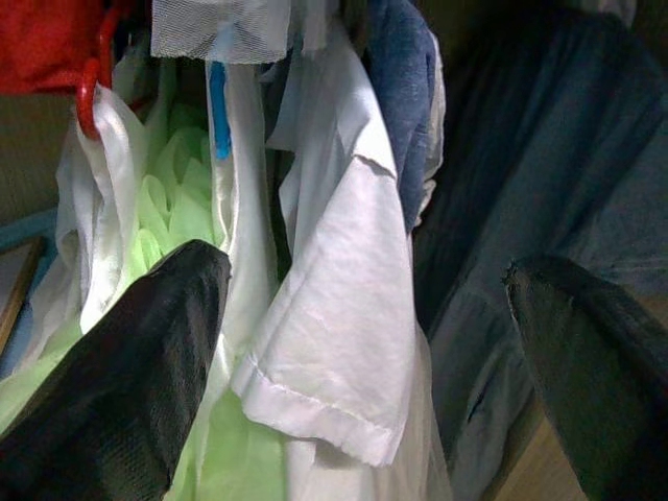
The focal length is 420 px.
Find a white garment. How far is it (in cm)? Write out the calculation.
Position in the image: (326, 370)
Edge pixels: (314, 437), (368, 79)
Size in the image = sqrt((368 - 314)^2 + (437 - 79)^2) = 362 px
Real size ≈ 19.6 cm
Depth = focal length * real size / size in the image = 420 * 19.6 / 362 = 22.7 cm
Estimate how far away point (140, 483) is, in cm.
6.3
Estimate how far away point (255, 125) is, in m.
0.301
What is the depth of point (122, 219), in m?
0.248
